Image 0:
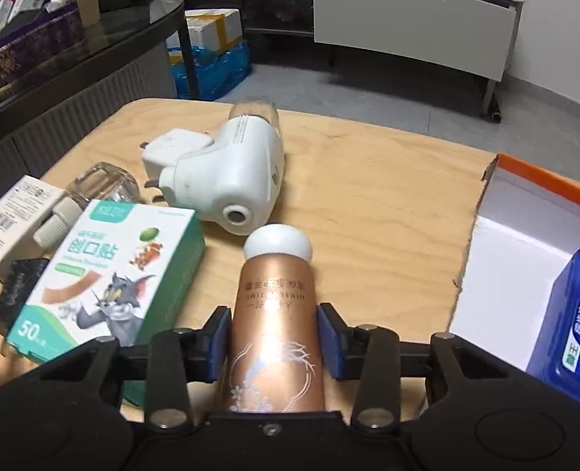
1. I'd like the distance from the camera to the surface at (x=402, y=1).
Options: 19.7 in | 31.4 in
31.4 in
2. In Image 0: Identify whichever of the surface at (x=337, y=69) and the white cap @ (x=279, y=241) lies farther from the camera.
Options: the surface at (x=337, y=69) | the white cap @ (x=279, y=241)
the surface at (x=337, y=69)
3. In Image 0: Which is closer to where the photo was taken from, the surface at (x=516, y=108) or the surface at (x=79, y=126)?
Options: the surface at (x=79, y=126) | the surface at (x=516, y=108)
the surface at (x=79, y=126)
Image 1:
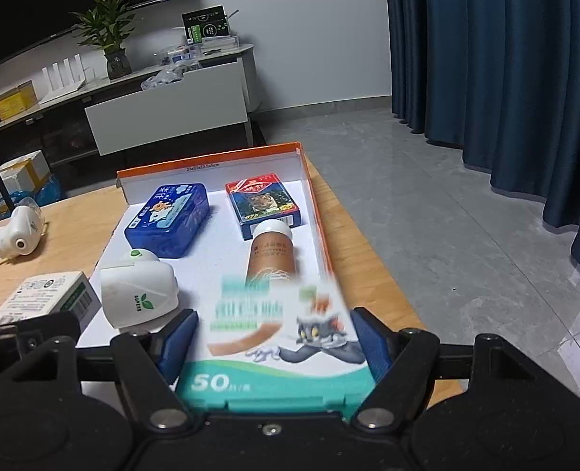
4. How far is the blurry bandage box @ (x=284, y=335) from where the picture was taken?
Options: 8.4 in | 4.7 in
4.7 in
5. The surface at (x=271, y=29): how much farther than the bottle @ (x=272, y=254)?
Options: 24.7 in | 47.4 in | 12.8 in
47.4 in
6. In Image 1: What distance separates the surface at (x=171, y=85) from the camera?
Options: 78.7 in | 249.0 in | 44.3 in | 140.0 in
44.3 in
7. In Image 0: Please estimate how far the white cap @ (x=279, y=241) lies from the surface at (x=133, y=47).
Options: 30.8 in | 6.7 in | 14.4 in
14.4 in
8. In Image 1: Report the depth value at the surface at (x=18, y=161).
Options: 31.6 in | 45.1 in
45.1 in
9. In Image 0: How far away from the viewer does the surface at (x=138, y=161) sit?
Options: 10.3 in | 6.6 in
10.3 in
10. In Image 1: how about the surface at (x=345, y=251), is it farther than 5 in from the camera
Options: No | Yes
Yes
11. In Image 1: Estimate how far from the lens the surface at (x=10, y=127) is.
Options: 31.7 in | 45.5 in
45.5 in
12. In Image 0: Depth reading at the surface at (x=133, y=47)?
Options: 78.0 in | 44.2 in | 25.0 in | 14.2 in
14.2 in
